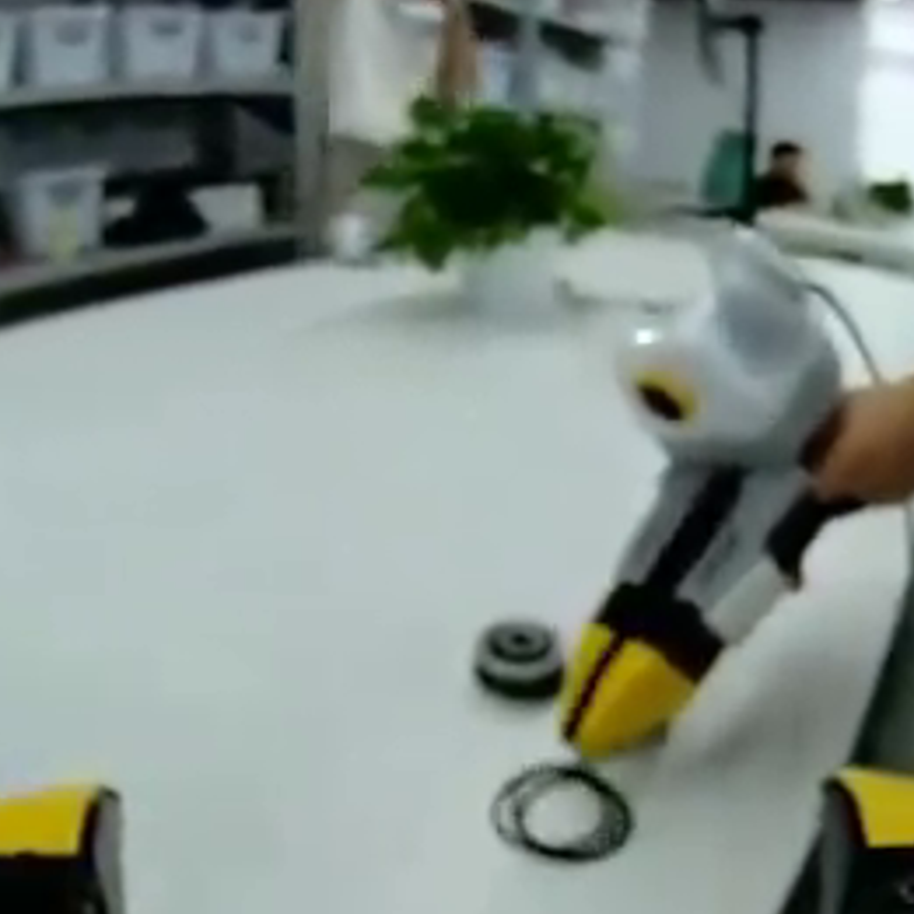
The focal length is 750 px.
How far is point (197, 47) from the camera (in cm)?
208.7
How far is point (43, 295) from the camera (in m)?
2.441
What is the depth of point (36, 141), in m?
2.281
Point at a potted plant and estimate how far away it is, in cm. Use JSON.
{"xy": [492, 183], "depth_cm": 90.9}
